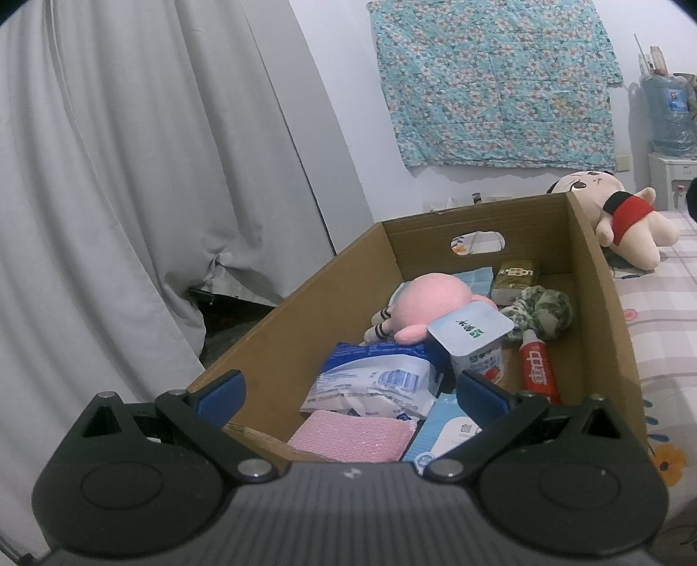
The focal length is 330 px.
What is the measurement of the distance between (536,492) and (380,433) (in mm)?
203

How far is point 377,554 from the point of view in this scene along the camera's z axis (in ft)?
0.120

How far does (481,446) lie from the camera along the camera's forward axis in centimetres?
6.3

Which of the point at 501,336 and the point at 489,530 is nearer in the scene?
the point at 489,530

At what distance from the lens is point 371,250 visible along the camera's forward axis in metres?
0.454

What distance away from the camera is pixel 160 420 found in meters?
0.081

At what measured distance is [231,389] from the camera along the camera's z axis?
12.1cm

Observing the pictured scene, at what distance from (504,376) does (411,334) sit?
0.099 m

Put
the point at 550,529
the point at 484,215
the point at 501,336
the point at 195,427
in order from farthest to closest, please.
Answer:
the point at 484,215 > the point at 501,336 > the point at 195,427 > the point at 550,529

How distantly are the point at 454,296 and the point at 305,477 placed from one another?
0.278 metres

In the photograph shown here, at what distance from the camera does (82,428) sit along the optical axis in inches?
2.44

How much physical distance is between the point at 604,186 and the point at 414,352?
0.358 metres

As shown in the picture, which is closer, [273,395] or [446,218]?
[273,395]

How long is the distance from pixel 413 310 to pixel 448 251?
0.192m

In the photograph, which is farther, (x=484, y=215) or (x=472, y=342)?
(x=484, y=215)

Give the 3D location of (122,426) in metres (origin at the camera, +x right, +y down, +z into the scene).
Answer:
(-0.057, 0.033, 0.063)

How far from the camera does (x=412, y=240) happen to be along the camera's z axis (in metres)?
0.487

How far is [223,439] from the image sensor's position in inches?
2.66

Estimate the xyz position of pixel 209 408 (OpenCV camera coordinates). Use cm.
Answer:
(-5.0, 4.1, 10.5)

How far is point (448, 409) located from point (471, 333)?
0.217 ft

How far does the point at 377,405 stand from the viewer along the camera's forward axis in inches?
10.16

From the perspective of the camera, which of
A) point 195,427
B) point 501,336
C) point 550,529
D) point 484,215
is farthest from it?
point 484,215

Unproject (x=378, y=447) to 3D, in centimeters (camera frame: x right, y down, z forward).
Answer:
(2.2, 11.3, 22.2)
